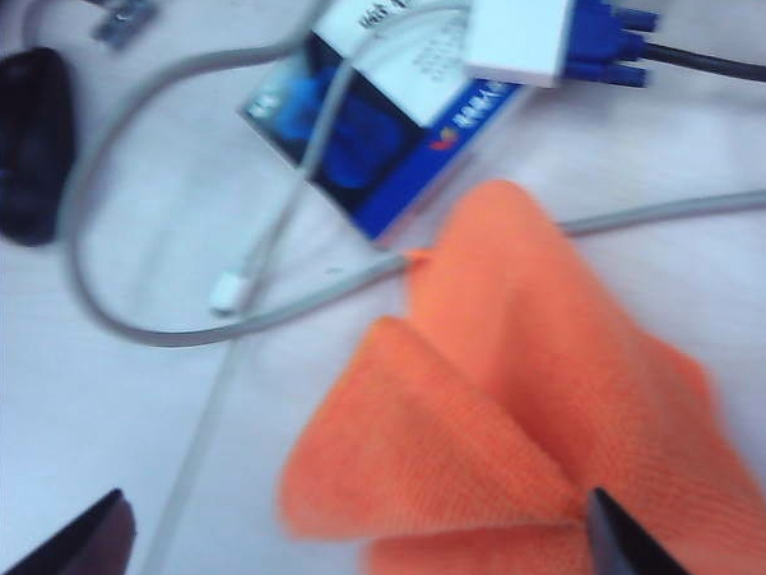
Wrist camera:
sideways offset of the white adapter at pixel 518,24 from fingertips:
49mm right
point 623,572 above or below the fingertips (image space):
below
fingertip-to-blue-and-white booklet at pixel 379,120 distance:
200mm
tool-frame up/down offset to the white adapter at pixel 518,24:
42mm up
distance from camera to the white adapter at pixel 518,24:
244mm
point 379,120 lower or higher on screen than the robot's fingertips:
higher
